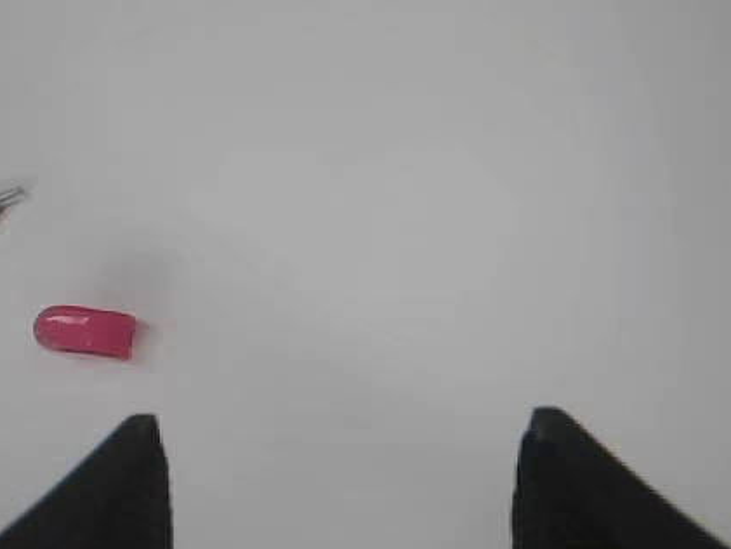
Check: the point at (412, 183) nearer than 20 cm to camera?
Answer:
nope
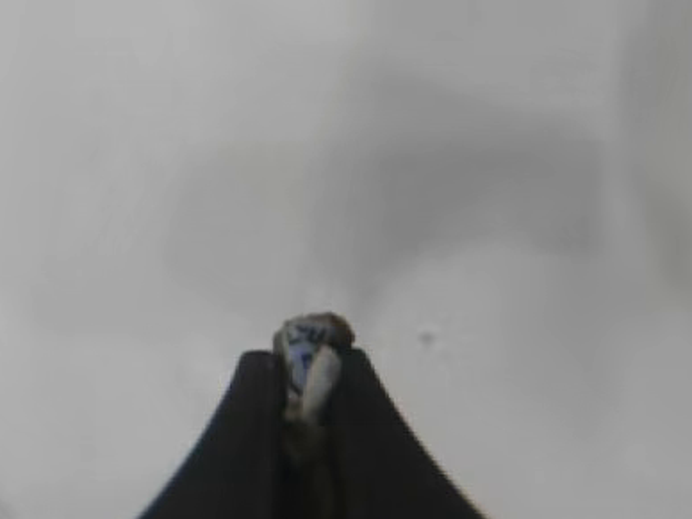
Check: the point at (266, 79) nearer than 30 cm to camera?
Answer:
yep
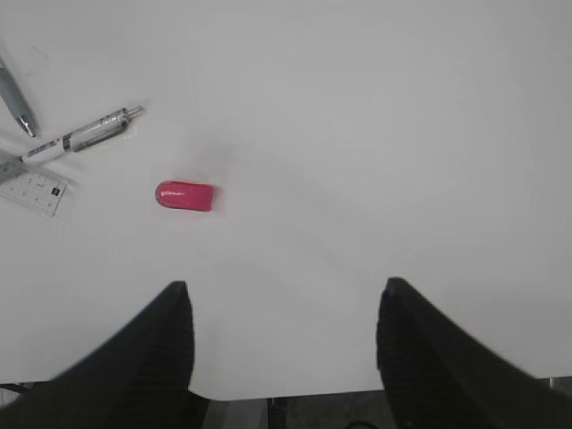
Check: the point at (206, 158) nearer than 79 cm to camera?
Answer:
yep
